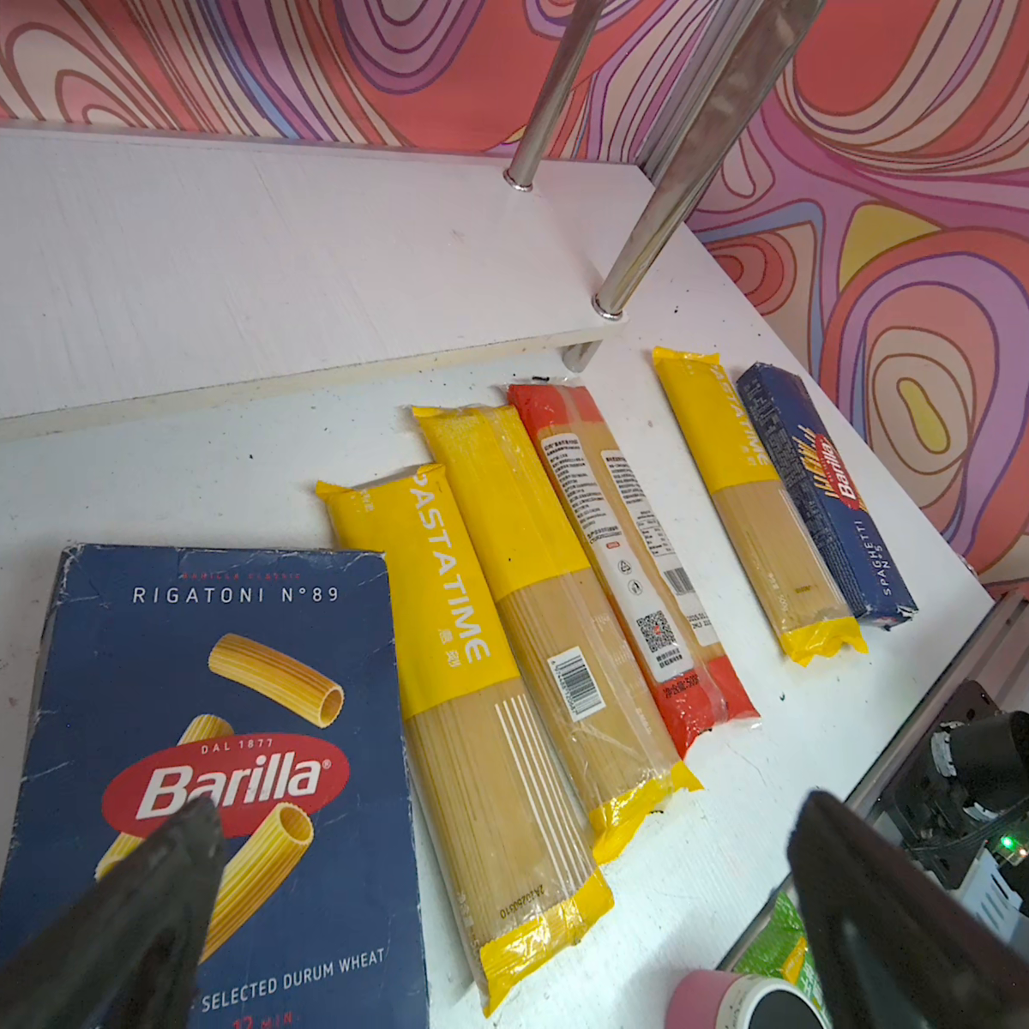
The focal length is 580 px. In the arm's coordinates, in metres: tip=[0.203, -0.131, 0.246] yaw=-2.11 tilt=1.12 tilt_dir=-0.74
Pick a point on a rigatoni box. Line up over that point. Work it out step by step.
Rigatoni box: pixel (209, 713)
Where the gripper would land: (331, 899)
Gap right in the image ≈ -0.059 m
Gap up in the image ≈ 0.060 m
Image right, in the arm's axes = (cos(yaw), sin(yaw)) = (cos(-2.11), sin(-2.11)) = (-0.513, -0.858)
Image up, in the arm's axes = (-sin(yaw), cos(yaw)) = (0.858, -0.513)
Move = gap right * image right + gap up * image up = -0.059 * (-0.513, -0.858) + 0.060 * (0.858, -0.513) = (0.082, 0.020) m
Goal = tip + move = (0.203, -0.131) + (0.082, 0.020) = (0.285, -0.111) m
Distance to move = sqrt(0.082^2 + 0.020^2) = 0.084 m
Already lined up (within 0.02 m)? 0.084 >= 0.02, so no
